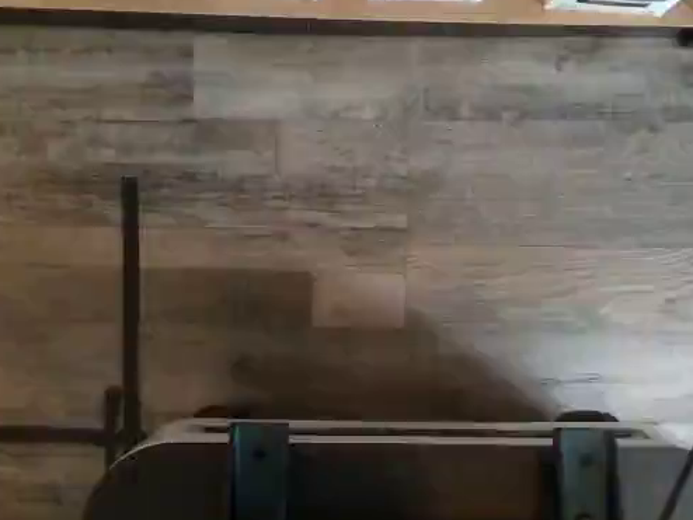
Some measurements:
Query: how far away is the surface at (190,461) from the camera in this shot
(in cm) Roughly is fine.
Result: 62
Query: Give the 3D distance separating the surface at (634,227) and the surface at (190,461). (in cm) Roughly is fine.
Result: 58
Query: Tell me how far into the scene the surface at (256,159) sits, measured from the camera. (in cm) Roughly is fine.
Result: 97
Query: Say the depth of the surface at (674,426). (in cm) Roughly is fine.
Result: 95
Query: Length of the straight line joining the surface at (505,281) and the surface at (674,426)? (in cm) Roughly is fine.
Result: 25
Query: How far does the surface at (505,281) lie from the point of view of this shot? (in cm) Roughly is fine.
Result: 96
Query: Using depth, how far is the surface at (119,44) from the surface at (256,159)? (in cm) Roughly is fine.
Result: 20
